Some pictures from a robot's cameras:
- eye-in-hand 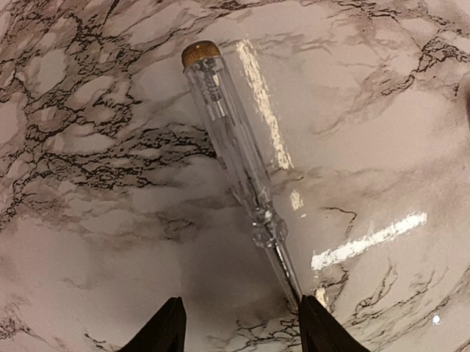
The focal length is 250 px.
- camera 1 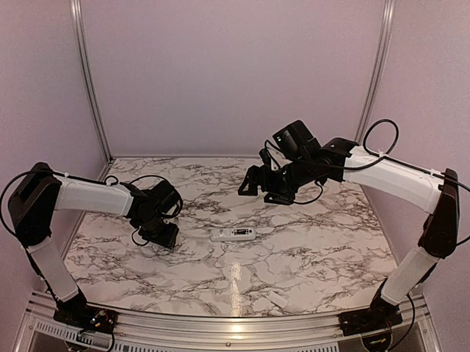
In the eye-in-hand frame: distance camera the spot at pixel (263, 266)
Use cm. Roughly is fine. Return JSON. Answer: {"answer_cm": 10}
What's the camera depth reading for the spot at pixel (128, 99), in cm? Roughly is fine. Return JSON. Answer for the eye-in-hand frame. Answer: {"answer_cm": 9}
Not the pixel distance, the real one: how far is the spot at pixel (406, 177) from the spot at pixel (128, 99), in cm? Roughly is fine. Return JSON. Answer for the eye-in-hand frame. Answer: {"answer_cm": 12}
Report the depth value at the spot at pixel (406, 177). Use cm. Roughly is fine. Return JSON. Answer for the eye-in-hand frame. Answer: {"answer_cm": 9}
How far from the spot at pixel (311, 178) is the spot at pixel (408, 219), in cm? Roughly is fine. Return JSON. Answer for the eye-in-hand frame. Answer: {"answer_cm": 5}
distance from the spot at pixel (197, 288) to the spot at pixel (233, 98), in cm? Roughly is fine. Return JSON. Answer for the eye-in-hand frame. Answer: {"answer_cm": 8}
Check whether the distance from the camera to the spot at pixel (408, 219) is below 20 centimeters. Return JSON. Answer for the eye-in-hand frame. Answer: {"answer": true}
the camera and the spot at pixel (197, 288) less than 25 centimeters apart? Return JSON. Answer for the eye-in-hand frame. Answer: {"answer": true}
